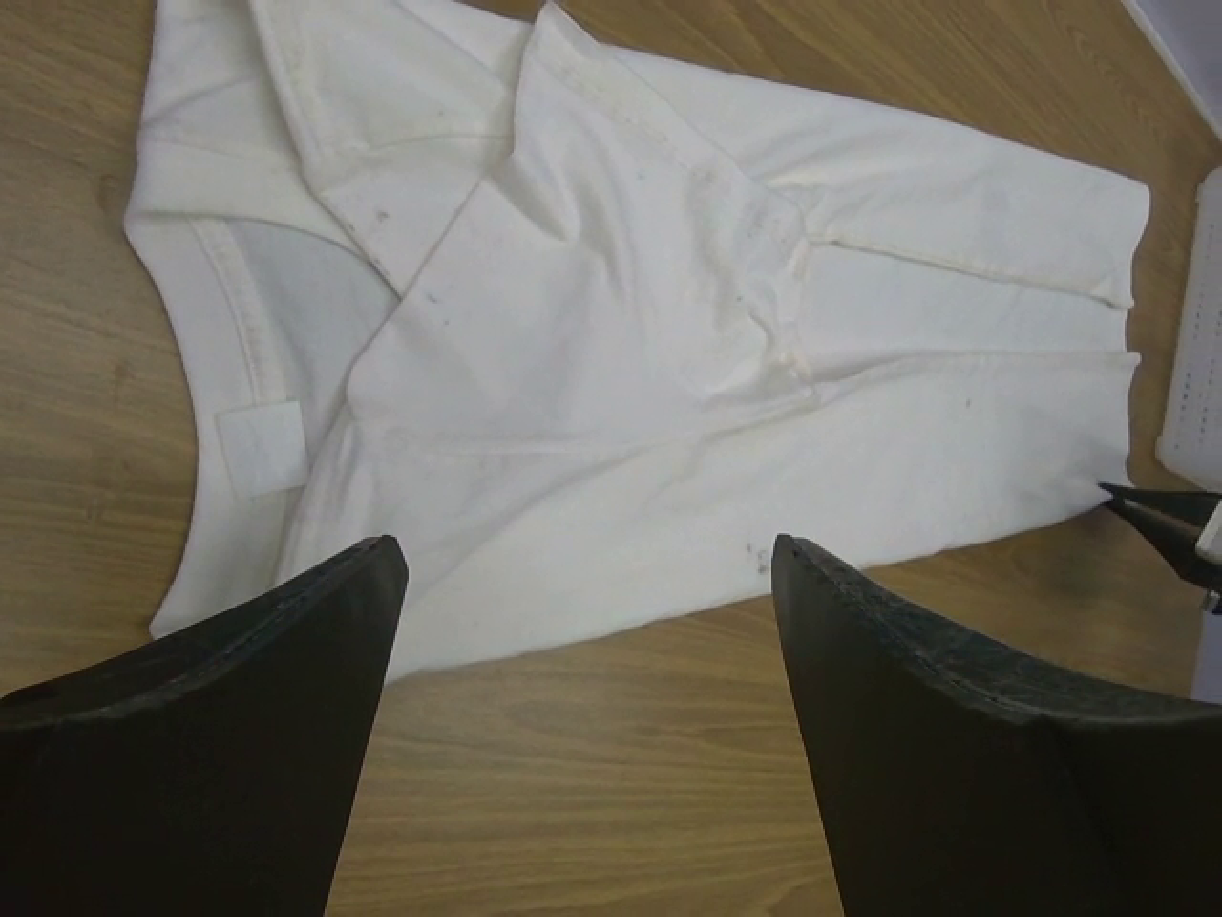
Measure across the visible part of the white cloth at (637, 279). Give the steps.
True size ≈ 26.1 cm
Opposite edges: (637, 54), (637, 623)
Size in pixels = 623 - 54 = 569 px
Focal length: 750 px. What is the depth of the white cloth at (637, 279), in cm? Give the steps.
Depth = focal length × true size / size in pixels = 750 × 26.1 / 569 = 34.4 cm
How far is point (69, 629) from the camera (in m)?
0.235
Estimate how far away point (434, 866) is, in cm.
30.6
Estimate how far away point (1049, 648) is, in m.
0.569
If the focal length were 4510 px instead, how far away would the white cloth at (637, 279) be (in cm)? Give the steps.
Depth = focal length × true size / size in pixels = 4510 × 26.1 / 569 = 206.9 cm
